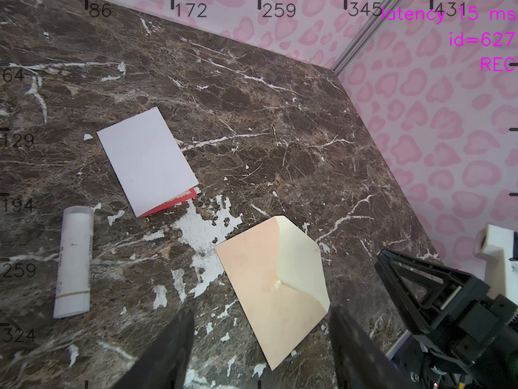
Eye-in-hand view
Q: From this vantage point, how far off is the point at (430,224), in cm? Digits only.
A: 65.5
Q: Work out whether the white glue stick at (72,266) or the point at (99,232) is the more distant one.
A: point at (99,232)
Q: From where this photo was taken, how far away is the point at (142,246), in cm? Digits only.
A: 26.3
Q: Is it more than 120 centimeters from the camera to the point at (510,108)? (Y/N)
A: N.
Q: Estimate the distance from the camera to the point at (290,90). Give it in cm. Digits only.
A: 57.8
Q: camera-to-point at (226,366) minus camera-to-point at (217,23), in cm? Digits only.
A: -28.8
